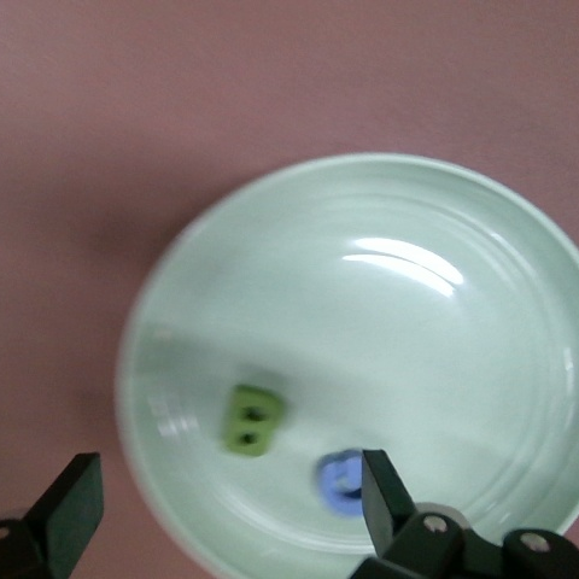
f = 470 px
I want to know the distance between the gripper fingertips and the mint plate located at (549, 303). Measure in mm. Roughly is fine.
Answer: about 139 millimetres
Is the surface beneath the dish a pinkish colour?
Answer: Yes, it's pinkish.
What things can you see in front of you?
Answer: A pale green plate, a small green piece with two holes, a small blue round piece, and black gripper fingers.
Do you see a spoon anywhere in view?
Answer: No, there's no spoon.
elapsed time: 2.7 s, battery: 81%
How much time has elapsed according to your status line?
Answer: The elapsed time is 2.7 s.
